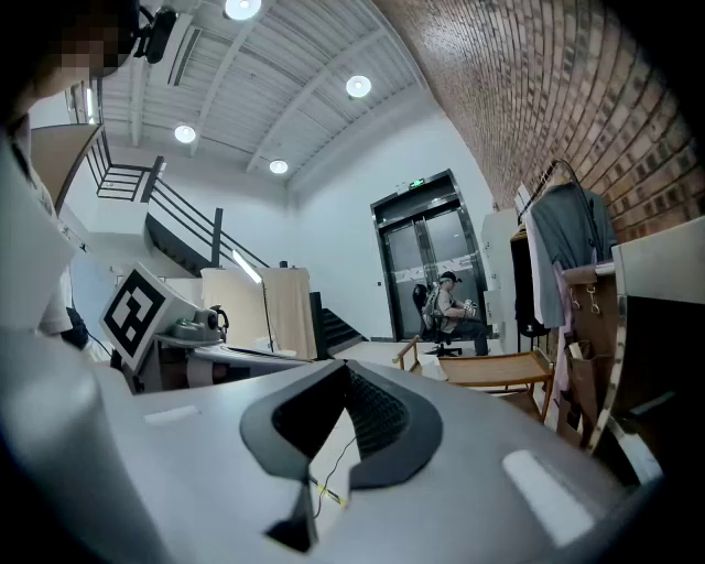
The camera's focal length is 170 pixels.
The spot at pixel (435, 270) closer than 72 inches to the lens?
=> no
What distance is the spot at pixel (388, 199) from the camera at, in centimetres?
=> The spot at pixel (388, 199) sits about 351.9 centimetres away.
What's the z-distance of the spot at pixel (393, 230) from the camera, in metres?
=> The spot at pixel (393, 230) sits about 3.734 metres away.
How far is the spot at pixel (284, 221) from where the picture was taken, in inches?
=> 195.9 inches or so.
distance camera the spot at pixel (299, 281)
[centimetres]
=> Around 309.0 centimetres.
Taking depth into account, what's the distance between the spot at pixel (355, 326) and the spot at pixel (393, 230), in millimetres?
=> I get 2498 millimetres.
